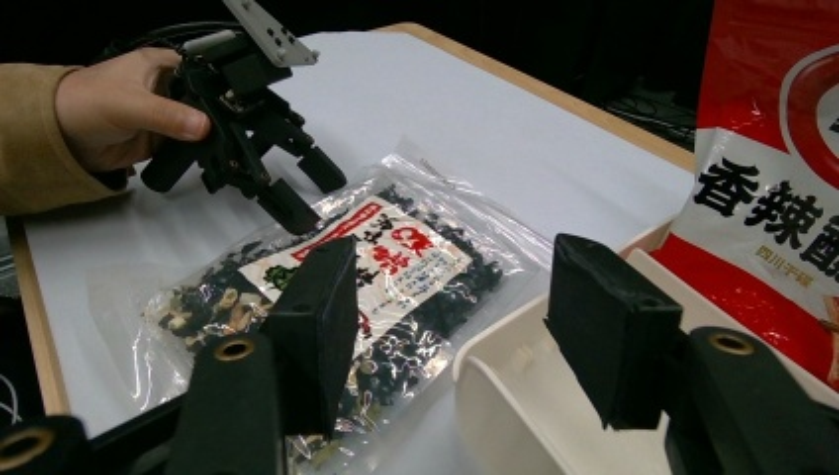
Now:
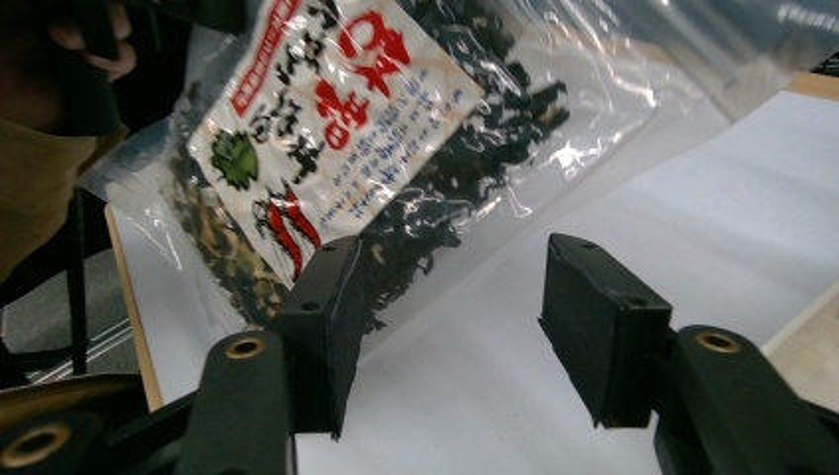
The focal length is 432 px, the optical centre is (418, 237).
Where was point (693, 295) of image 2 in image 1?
[521, 272]
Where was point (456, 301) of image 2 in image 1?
hidden
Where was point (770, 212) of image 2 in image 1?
[588, 222]
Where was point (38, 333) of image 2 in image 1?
out of view
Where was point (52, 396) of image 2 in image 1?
out of view
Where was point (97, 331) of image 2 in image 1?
out of view
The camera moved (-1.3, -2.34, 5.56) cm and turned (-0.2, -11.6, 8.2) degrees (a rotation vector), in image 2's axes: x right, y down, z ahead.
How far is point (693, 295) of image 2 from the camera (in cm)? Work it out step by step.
Match in image 1: (521, 272)
Lens distortion: small
With the camera's turn undone = (521, 272) rotated by (0.2, 11.6, -8.2) degrees = (623, 250)
Disparity in x = 623 − 693 = -70 px
Pixels from centre = 623 − 418 = 205 px
Depth = (focal length × move right − pixels from centre × move ahead) ÷ disparity = (432 × (-1.3) − 205 × 5.56) ÷ (-70) = (-561.6 − 1139.8) ÷ (-70) = -1701.4 ÷ (-70) = 24.3 cm
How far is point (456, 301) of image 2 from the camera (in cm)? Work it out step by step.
Match in image 1: hidden, so can't triangulate
Estimated depth ≈ 27.0 cm
